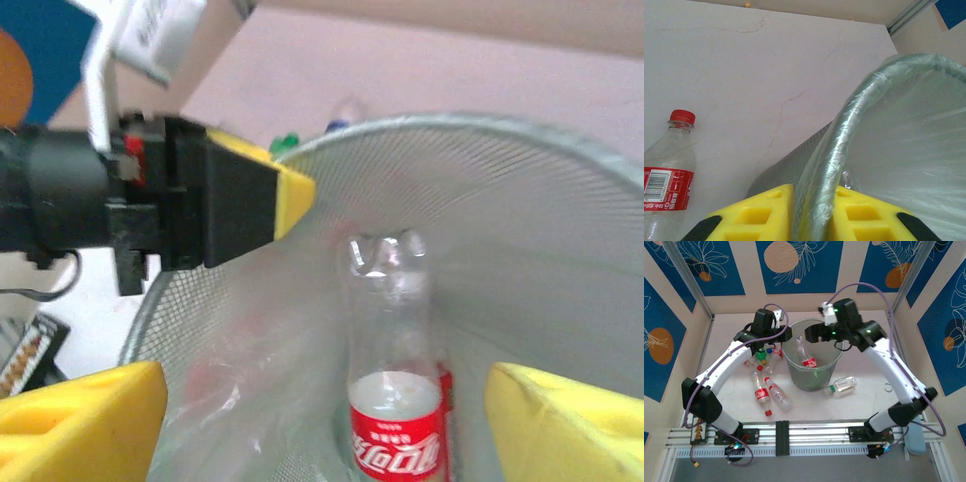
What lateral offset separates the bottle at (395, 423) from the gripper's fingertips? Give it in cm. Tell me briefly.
Estimate: 4.4 centimetres to the right.
